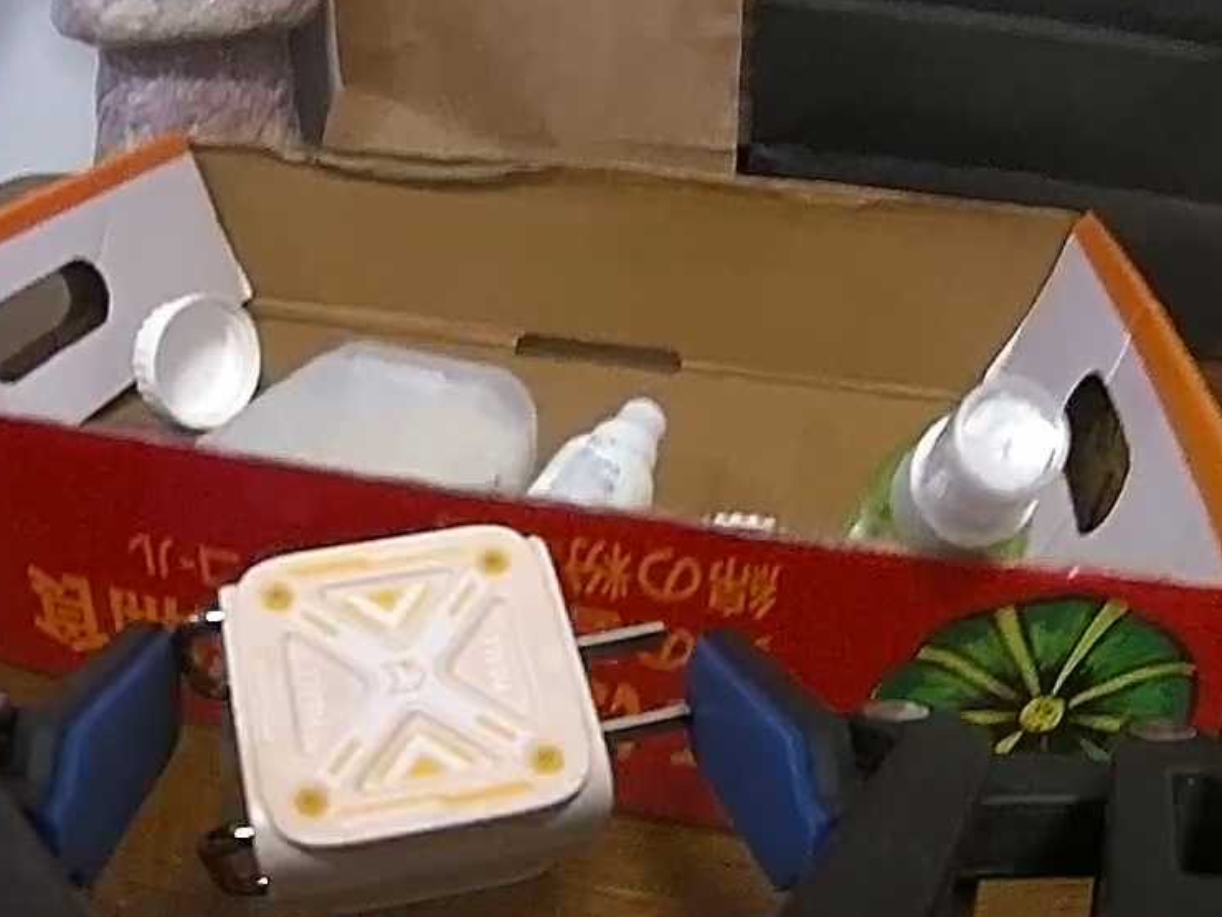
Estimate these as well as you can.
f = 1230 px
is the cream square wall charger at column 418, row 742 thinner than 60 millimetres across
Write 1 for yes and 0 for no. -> 1
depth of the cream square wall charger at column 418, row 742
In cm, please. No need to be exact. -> 13 centimetres
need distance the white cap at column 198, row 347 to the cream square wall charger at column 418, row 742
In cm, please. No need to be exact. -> 27 centimetres
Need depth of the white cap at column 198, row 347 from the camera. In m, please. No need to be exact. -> 0.38 metres
